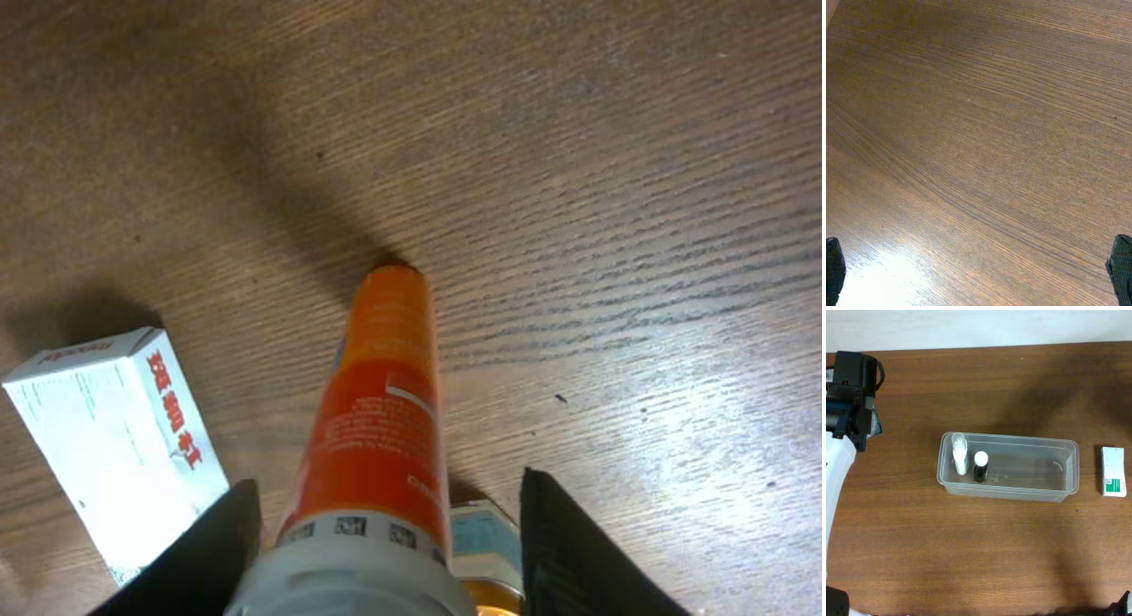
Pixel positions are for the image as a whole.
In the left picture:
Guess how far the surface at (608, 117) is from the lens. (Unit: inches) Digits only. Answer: 7.0
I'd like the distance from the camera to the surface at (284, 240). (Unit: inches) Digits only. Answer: 7.5
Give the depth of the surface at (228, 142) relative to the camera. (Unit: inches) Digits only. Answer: 7.1
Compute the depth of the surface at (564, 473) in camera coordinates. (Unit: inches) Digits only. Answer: 8.7
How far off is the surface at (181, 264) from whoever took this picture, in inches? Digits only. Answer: 7.7
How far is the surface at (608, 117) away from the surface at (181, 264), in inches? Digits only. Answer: 6.0
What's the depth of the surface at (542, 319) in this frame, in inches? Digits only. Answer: 7.9
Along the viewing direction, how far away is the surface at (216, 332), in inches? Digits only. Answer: 8.0
